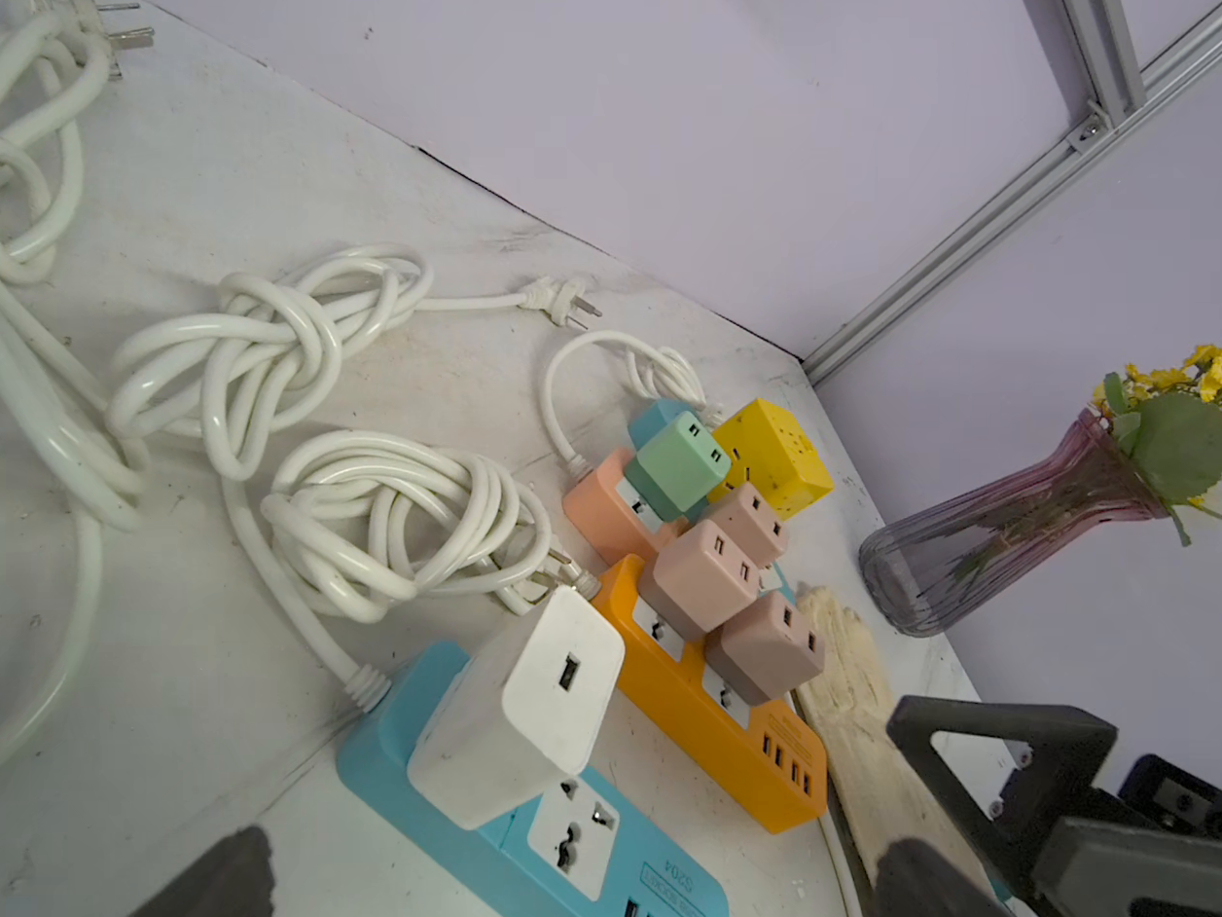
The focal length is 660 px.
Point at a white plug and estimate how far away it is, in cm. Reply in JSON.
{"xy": [510, 734], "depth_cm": 17.7}
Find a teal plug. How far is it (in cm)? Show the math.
Position in the image: (678, 466)
Edge pixels: (644, 497), (714, 439)
Size in pixels = √((714 − 644)² + (497 − 439)²) = 91 px
True size ≈ 5.0 cm
Distance = focal length × true size / size in pixels = 660 × 5.0 / 91 = 36.3 cm
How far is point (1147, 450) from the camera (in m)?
0.474
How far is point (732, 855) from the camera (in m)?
0.327
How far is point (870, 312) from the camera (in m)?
0.820
